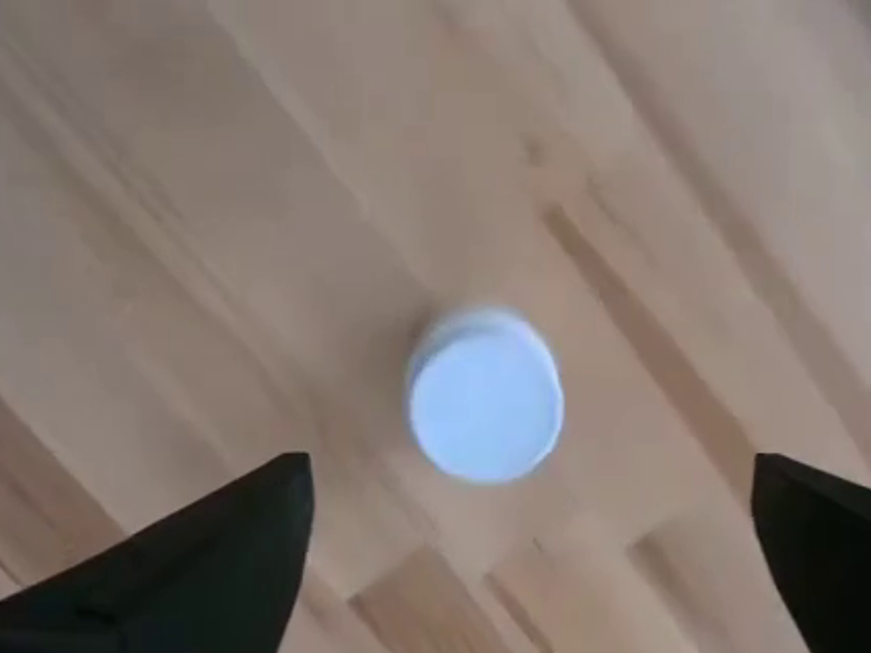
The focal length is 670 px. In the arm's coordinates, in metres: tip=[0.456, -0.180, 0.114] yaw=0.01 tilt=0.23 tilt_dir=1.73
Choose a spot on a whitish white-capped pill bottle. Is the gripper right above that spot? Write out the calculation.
Whitish white-capped pill bottle: pixel (484, 396)
Spot straight below the gripper: (528, 418)
Offset right in the image ~ -0.010 m
Offset up in the image ~ 0.005 m
Image right, in the arm's axes = (cos(yaw), sin(yaw)) = (cos(0.01), sin(0.01)) = (1.000, 0.010)
Image up, in the arm's axes = (-sin(yaw), cos(yaw)) = (-0.010, 1.000)
Move = offset right * image right + offset up * image up = -0.010 * (1.000, 0.010) + 0.005 * (-0.010, 1.000) = (-0.010, 0.005) m
Target = tip + move = (0.456, -0.180) + (-0.010, 0.005) = (0.446, -0.175) m
Length of the move = sqrt((-0.010)**2 + 0.005**2) = 0.011 m
Lined up (within 0.02 m)? 0.011 < 0.02, so yes
